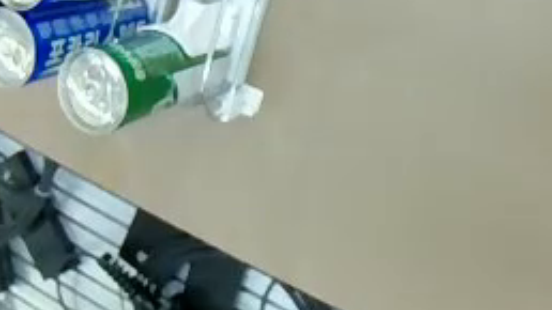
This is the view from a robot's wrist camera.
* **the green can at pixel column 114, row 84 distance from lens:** 0.43 m
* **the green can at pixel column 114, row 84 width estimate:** 0.05 m
